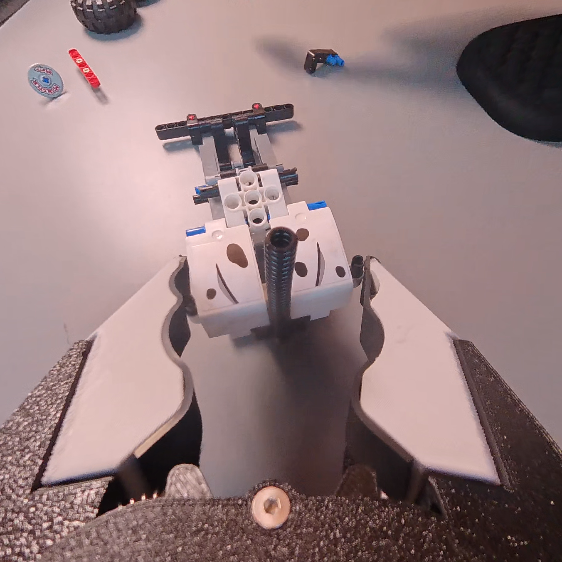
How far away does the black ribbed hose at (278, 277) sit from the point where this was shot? About 10.4 centimetres
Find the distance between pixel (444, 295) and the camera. About 19.5 centimetres
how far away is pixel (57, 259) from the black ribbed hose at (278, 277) About 17.4 centimetres
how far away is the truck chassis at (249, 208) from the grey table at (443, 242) About 14.0 centimetres
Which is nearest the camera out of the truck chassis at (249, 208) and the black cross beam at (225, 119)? The truck chassis
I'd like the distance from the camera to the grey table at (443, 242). About 21.2 centimetres
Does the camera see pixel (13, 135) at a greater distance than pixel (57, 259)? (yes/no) Yes
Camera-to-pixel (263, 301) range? About 12.1 centimetres
